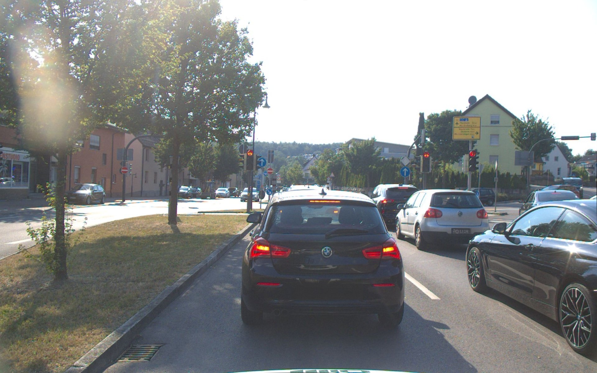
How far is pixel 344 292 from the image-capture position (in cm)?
480

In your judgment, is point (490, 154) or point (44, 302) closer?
point (44, 302)

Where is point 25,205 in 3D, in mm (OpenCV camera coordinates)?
(-17481, 1315, 31603)

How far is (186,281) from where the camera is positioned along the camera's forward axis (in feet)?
24.0

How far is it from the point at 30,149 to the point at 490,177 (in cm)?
4493

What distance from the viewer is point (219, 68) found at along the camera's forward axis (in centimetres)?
1475

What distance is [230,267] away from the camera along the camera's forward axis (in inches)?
369

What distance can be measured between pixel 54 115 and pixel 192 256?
151 inches

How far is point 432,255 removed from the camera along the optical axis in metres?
11.3

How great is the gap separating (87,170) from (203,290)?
4374cm

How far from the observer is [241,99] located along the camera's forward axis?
17.0 meters

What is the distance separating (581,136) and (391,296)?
5425 cm

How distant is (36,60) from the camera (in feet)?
19.6

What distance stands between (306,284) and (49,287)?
153 inches

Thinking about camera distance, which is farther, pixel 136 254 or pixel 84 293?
pixel 136 254

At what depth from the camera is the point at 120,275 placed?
24.5 ft

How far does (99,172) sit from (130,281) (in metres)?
45.8

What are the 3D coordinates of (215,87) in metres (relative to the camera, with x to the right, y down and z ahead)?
(-2.61, -2.69, 14.83)

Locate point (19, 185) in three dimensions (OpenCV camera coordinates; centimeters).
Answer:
(-2067, 12, 3657)

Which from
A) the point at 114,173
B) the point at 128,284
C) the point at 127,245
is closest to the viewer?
the point at 128,284

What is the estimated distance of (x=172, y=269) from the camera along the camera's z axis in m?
8.11

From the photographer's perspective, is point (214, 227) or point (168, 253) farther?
point (214, 227)

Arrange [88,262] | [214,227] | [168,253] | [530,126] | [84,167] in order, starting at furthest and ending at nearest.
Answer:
[530,126], [84,167], [214,227], [168,253], [88,262]
